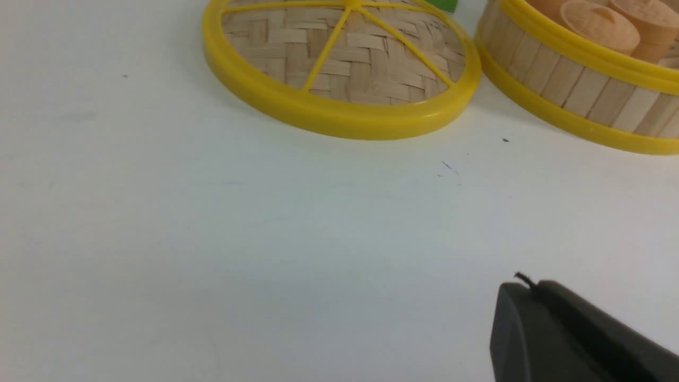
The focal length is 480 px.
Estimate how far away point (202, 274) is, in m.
0.23
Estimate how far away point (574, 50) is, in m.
0.34
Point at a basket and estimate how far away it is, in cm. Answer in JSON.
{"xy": [578, 95], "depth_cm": 35.4}
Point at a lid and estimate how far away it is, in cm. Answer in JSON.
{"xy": [339, 114], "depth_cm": 31.0}
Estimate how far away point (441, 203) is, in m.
0.29
